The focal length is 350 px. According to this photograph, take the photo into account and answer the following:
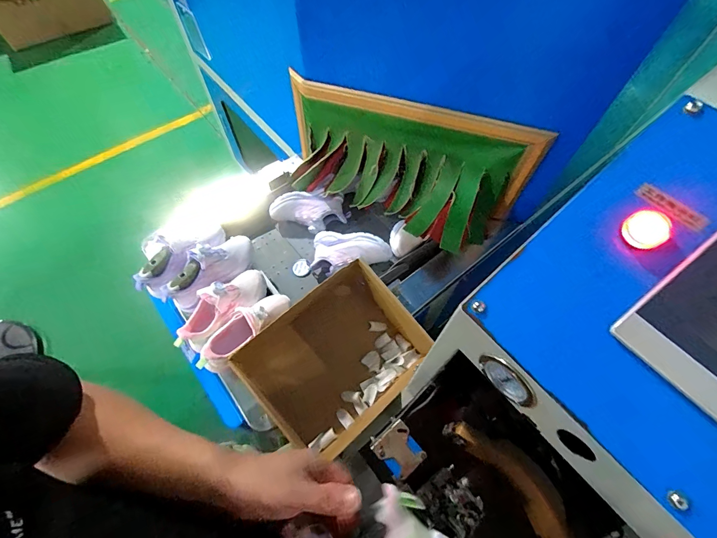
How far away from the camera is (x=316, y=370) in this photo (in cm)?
75.5

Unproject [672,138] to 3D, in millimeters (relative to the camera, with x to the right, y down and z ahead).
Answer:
(246, -102, 272)

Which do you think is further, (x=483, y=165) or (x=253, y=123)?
(x=253, y=123)

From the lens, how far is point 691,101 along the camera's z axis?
0.904ft

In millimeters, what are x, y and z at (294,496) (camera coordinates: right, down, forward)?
(-62, 217, 333)

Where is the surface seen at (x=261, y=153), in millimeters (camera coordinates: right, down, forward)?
(-545, -647, 1949)

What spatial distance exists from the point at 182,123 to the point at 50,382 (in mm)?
2235

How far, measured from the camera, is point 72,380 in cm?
36.3

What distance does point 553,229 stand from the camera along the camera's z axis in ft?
0.952

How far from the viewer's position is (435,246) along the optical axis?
889 mm

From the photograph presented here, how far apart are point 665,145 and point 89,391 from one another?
0.577 m

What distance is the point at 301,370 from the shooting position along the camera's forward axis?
75.2cm

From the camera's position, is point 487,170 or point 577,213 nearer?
point 577,213

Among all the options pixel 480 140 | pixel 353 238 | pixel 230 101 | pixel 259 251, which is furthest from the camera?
pixel 230 101

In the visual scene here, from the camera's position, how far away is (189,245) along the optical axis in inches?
30.72

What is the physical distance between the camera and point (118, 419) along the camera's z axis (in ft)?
1.173

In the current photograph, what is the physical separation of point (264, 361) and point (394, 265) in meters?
0.373

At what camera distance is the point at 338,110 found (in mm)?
819

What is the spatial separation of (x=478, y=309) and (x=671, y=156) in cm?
18.8

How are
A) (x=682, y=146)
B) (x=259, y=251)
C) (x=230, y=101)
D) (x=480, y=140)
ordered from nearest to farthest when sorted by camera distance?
(x=682, y=146)
(x=480, y=140)
(x=259, y=251)
(x=230, y=101)

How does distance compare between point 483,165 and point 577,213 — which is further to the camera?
point 483,165

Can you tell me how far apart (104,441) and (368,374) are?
1.631ft

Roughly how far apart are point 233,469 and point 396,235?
63.7 centimetres
